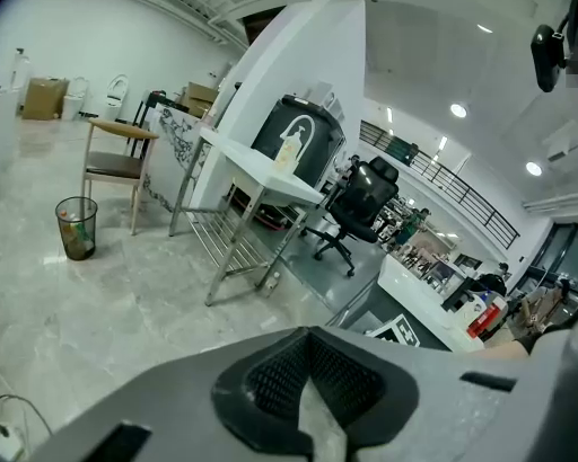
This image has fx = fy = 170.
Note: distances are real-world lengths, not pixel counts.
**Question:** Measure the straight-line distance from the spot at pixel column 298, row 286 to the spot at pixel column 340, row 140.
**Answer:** 128 cm

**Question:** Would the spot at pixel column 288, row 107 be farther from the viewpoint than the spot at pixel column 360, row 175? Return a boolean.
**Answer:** false

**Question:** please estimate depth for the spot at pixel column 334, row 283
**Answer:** 126 cm

